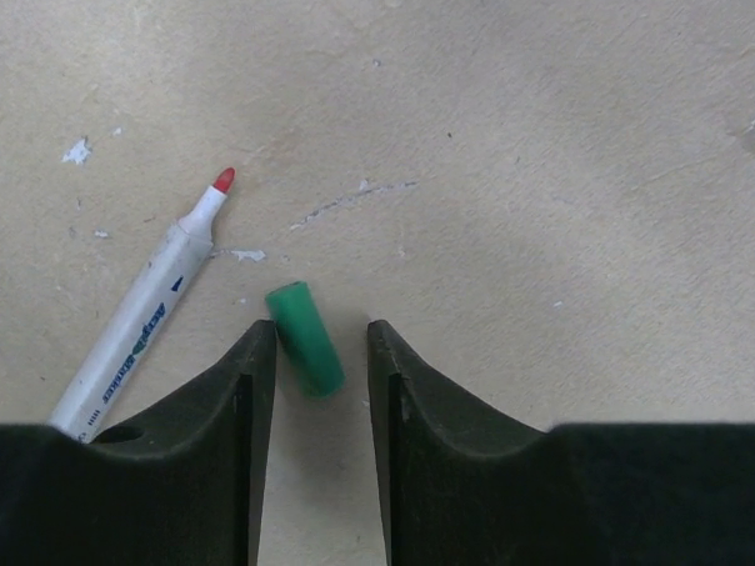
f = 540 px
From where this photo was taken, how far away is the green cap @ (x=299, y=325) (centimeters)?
15 cm
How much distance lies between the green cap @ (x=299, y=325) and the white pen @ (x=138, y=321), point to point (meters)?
0.04 m
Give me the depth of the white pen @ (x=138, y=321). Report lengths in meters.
0.14 m
